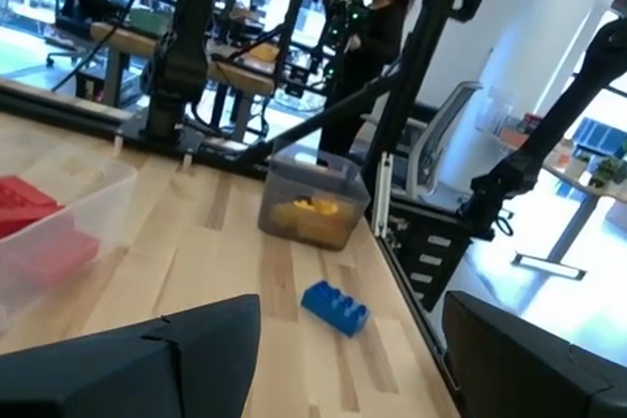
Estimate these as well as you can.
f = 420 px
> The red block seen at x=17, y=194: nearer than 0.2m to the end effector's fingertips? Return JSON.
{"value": false}
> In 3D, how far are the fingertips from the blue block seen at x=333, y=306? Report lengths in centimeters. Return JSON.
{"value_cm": 32.5}
